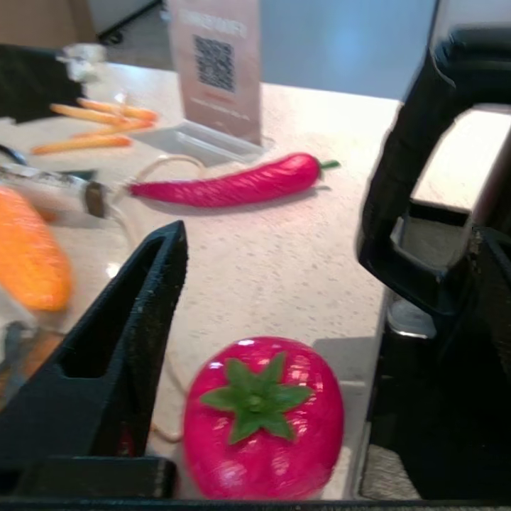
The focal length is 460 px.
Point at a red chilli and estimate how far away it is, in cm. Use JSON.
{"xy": [233, 186], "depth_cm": 38.2}
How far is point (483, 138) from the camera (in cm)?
47.9
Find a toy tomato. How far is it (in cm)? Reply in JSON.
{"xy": [262, 419], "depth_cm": 19.0}
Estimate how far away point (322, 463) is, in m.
0.20
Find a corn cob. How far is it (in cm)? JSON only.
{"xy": [14, 244], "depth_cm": 30.9}
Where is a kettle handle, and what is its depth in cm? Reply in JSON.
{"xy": [404, 178], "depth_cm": 20.8}
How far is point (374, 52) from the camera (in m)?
1.65
